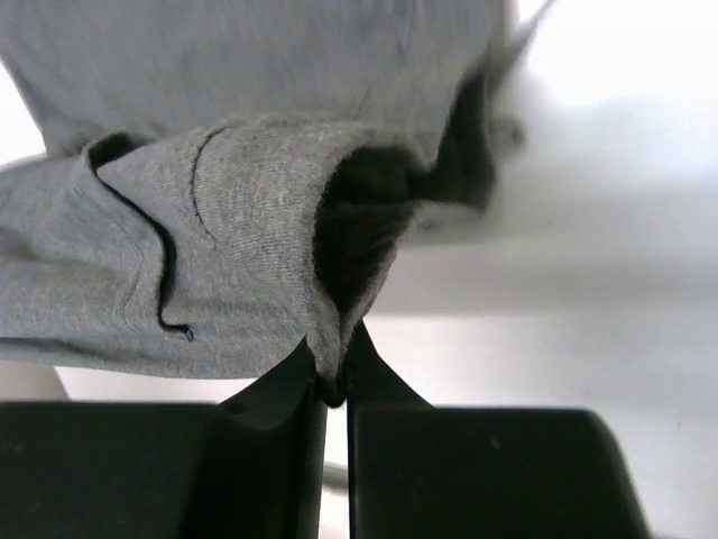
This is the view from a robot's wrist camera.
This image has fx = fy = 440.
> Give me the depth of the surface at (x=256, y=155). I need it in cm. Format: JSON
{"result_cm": 13}
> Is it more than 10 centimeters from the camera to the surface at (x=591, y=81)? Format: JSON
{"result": true}
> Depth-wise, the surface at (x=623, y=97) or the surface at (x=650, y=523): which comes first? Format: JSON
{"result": "surface at (x=623, y=97)"}
